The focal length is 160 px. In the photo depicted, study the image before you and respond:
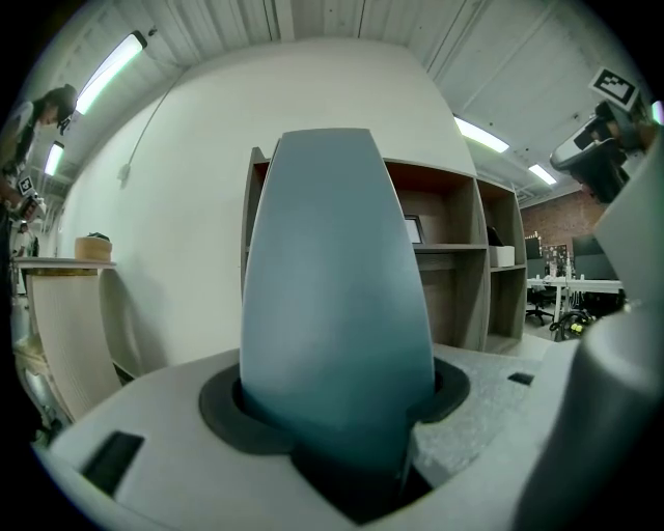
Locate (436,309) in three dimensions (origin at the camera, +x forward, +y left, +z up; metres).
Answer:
(0.442, -0.333, -0.150)

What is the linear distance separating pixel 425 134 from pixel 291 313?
2.658 ft

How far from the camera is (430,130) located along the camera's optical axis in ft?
1.602

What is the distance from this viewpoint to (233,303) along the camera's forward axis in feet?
1.404

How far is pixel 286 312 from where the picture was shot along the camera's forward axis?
7.0 cm

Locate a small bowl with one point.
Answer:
[93, 246]

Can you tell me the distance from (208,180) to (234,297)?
1.417 ft

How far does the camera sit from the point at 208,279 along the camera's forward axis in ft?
1.407

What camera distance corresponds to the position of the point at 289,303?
0.072 m

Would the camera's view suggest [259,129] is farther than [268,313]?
Yes

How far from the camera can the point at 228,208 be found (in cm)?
44.0

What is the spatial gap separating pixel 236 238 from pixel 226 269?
0.102m

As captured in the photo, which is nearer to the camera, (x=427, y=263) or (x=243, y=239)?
(x=243, y=239)

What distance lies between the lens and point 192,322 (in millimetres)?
420

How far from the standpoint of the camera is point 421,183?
0.409 meters

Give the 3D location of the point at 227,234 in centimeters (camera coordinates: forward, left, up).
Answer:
(43.7, 33.4, 9.0)

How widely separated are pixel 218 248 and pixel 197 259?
0.095m

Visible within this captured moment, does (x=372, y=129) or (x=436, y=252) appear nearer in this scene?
(x=436, y=252)
